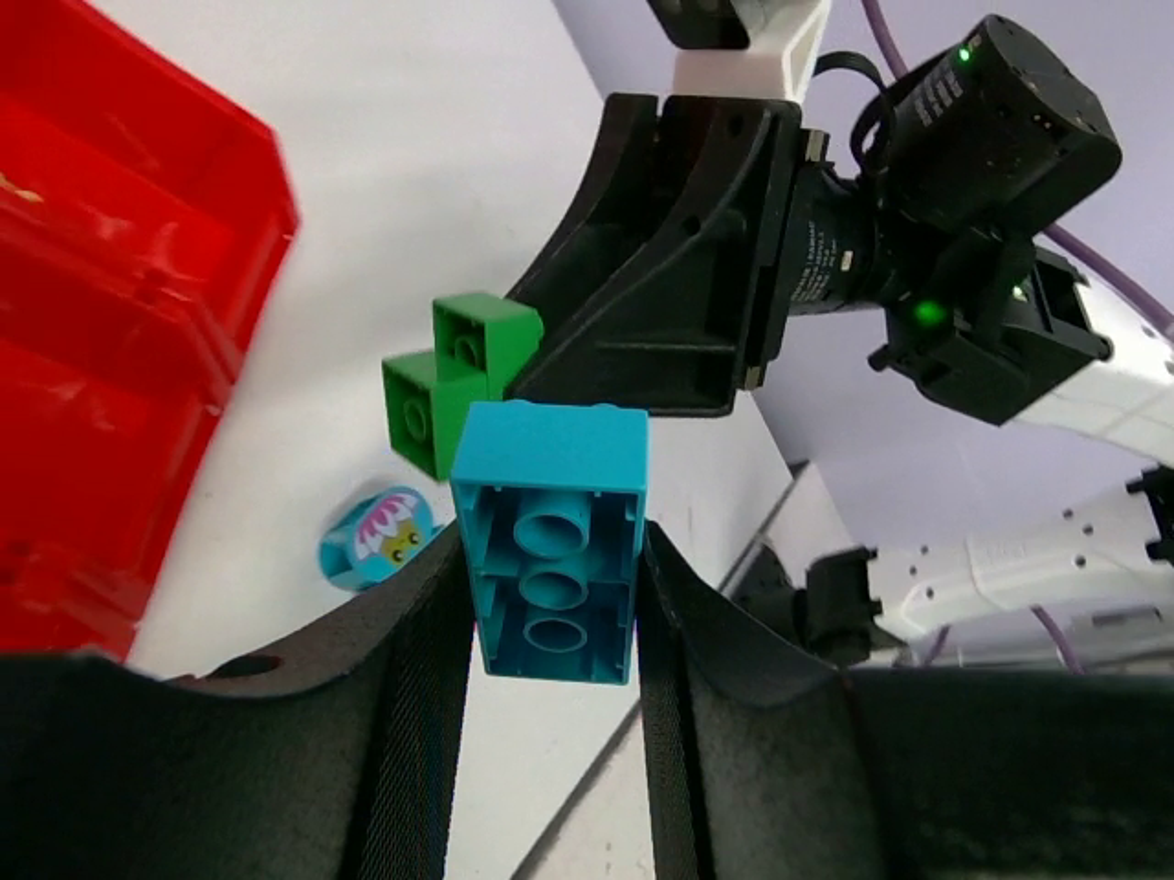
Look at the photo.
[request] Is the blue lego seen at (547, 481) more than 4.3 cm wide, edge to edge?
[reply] No.
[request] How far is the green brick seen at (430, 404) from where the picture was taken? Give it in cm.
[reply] Around 21.0 cm.
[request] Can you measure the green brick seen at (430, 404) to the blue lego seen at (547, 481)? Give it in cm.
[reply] Around 11.2 cm.
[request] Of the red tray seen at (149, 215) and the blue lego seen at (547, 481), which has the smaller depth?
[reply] The blue lego.
